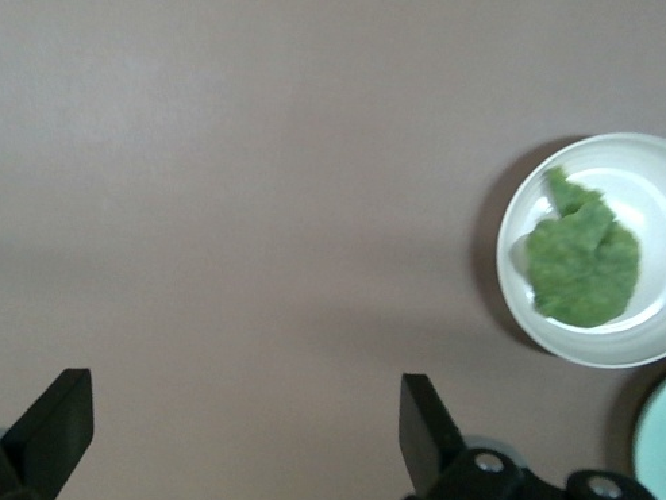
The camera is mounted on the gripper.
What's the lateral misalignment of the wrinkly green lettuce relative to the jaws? Should be 26.3 cm right.
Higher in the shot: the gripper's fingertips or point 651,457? In the shot, the gripper's fingertips appear higher than point 651,457.
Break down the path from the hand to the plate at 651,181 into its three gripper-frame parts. 32.9 cm right, 5.3 cm up and 28.7 cm forward to reach the plate at 651,181.
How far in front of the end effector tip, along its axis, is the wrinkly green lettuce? Something like 27.1 cm.
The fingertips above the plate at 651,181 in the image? No.
